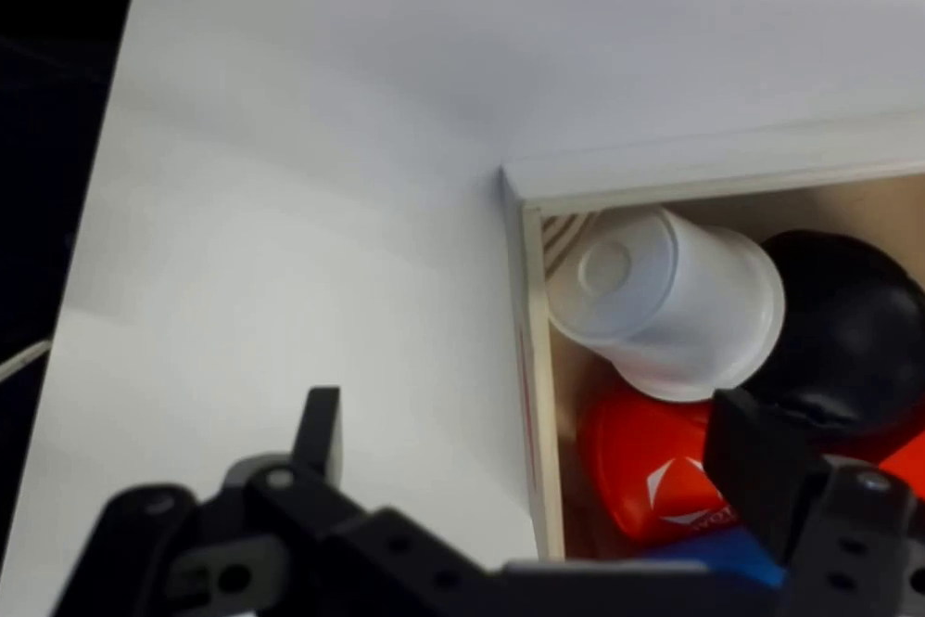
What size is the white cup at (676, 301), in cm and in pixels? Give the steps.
Actual size ≈ 5.9 cm
Endpoints: (582, 230), (760, 365)
Apparent size = √((760 - 582)² + (365 - 230)²) = 223 px
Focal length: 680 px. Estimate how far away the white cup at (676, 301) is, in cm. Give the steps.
Depth = focal length × actual size / apparent size = 680 × 5.9 / 223 = 18.0 cm
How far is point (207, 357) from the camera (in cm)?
22.7
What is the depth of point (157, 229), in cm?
21.2
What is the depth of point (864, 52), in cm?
18.4
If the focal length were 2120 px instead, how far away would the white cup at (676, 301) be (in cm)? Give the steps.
Depth = focal length × actual size / apparent size = 2120 × 5.9 / 223 = 56.1 cm
